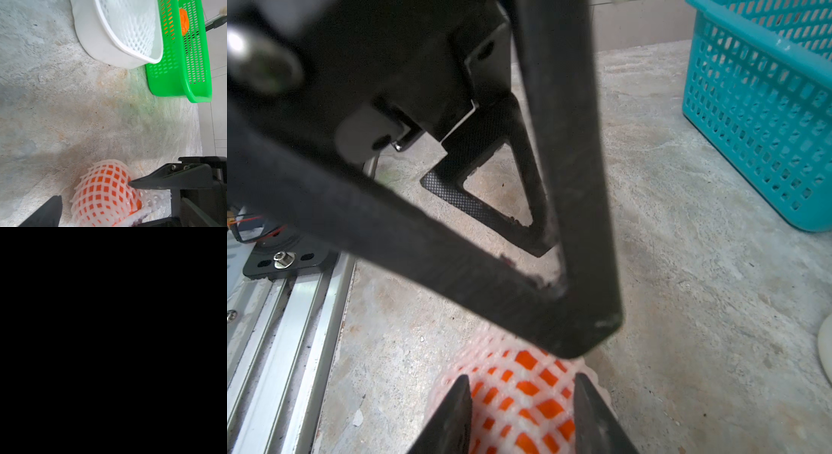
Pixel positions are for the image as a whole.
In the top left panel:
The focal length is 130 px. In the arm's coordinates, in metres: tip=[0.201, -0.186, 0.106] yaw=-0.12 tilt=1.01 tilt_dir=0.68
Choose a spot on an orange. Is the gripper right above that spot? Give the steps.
Orange: at (136, 205)
Where the gripper would land: (64, 180)
Error right in the image ≈ 0.047 m
Error up in the image ≈ -0.022 m
Image right, in the arm's axes = (cos(yaw), sin(yaw)) = (cos(-0.12), sin(-0.12)) = (0.993, -0.120)
Image up, in the arm's axes = (-sin(yaw), cos(yaw)) = (0.120, 0.993)
Move = error right × image right + error up × image up = 0.047 × (0.993, -0.120) + (-0.022) × (0.120, 0.993) = (0.044, -0.027) m
New position = tip + move = (0.201, -0.186) + (0.044, -0.027) = (0.245, -0.213) m
Distance to move = √(0.044² + (-0.027)²) = 0.052 m
Lined up (within 0.02 m)? 0.052 ≥ 0.02, so no
